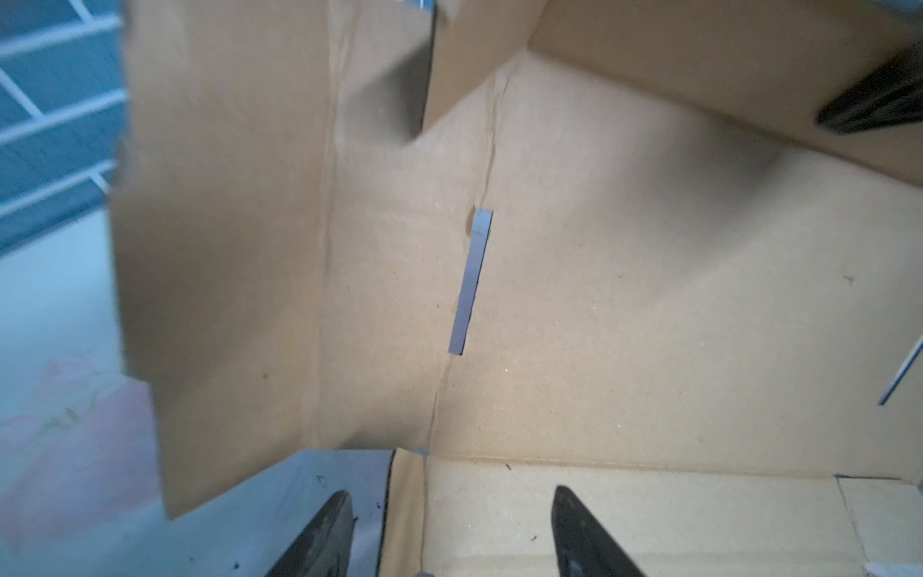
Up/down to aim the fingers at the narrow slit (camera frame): Up.
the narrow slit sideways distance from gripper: 1.1 cm to the right.
